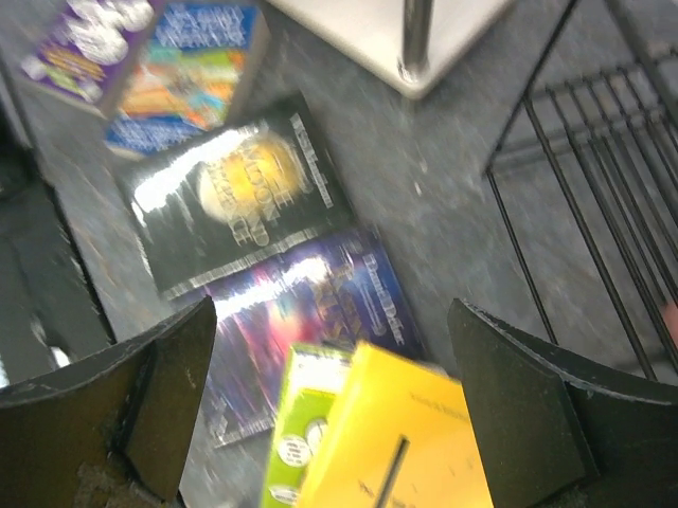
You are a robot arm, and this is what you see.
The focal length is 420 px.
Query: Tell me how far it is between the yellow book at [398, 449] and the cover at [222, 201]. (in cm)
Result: about 28.0 centimetres
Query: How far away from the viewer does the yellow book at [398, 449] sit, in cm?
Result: about 30.9 centimetres
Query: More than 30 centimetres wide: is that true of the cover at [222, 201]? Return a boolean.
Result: false
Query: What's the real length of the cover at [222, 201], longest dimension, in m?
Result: about 0.209 metres
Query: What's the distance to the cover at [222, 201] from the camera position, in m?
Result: about 0.419 metres
